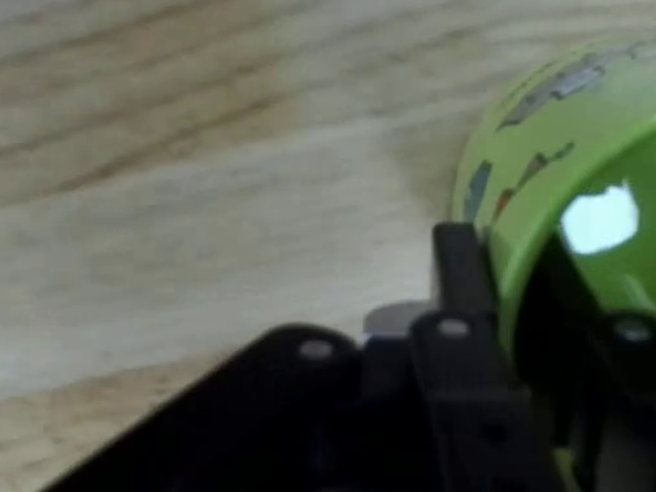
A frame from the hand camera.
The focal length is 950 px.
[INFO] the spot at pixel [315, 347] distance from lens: 12.2 cm
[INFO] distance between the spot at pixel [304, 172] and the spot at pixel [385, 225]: 2.4 cm
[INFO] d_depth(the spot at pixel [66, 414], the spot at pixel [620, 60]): 8.6 cm
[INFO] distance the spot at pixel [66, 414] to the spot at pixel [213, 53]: 10.7 cm
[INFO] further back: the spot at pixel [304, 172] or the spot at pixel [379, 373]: the spot at pixel [304, 172]
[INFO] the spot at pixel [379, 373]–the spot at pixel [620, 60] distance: 8.6 cm
